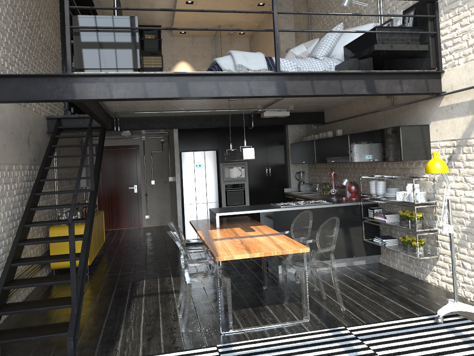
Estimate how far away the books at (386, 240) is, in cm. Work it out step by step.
Edge pixels: (373, 240), (397, 241)
True span ≈ 33.7 cm
Apparent span = √((397 − 373)² + (241 − 240)²) = 24 px
Focal length ≈ 410 px
Depth = focal length × true span / apparent span = 410 × 33.7 / 24 = 575.7 cm
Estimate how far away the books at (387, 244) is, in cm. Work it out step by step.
Edge pixels: (374, 242), (398, 242)
True span ≈ 32.1 cm
Apparent span = 398 − 374 = 24 px
Depth = focal length × true span / apparent span = 410 × 32.1 / 24 = 548.4 cm
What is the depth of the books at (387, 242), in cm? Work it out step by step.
Edge pixels: (373, 241), (398, 242)
True span ≈ 34.1 cm
Apparent span = √((398 − 373)² + (242 − 241)²) = 25 px
Depth = focal length × true span / apparent span = 410 × 34.1 / 25 = 559.2 cm
